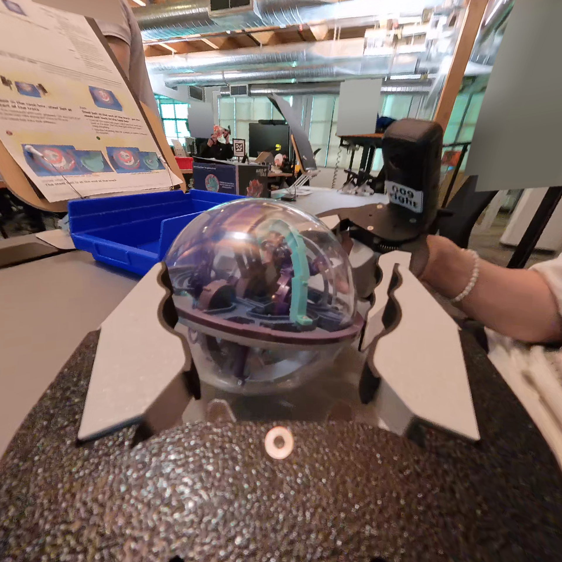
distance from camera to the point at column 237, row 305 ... 12.9cm.
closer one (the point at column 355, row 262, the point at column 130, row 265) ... The point at column 355, row 262.
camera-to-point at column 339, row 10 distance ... 291.4cm.
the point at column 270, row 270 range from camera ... 13.4cm.
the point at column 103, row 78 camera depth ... 49.8cm.
